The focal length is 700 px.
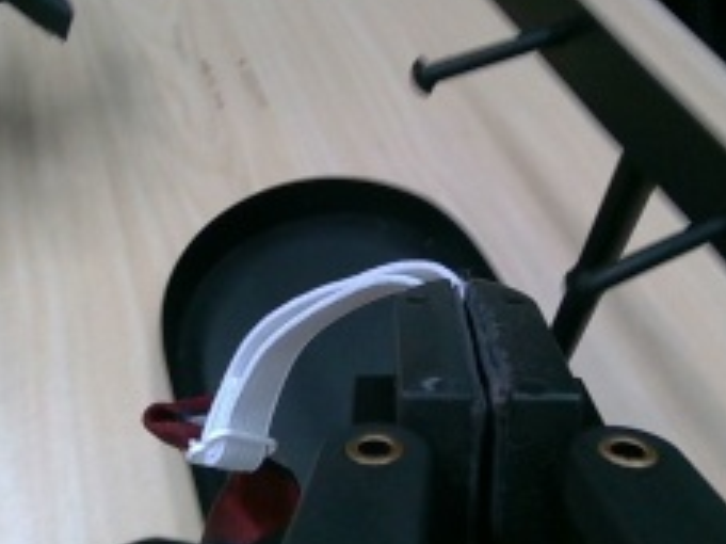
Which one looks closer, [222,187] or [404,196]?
[404,196]

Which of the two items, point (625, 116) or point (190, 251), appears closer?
point (625, 116)

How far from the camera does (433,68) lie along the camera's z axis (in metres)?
0.166

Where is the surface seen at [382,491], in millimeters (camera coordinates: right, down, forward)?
(2, 20, 63)

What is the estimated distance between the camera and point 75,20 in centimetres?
49.3

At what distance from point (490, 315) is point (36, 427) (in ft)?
0.911

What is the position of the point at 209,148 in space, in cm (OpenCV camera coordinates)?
(-9.0, -7.3, 41.7)

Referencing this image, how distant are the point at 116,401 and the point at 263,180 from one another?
0.490 ft

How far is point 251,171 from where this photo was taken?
1.334ft

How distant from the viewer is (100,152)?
416 millimetres

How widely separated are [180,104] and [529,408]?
40.9 cm

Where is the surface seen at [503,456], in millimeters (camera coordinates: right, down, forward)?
(15, 20, 75)

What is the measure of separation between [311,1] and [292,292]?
0.261 meters

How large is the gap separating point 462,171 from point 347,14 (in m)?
0.172

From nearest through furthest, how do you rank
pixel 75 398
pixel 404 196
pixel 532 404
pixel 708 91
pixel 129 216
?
pixel 532 404 → pixel 75 398 → pixel 404 196 → pixel 129 216 → pixel 708 91

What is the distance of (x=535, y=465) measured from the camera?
74 mm

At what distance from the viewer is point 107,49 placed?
0.473 m

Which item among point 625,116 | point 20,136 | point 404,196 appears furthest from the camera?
point 20,136

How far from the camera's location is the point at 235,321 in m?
0.341

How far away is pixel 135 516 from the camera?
0.943 ft

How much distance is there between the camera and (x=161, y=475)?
29.8 centimetres

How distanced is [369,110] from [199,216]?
5.06 inches

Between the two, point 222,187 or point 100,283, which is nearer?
point 100,283
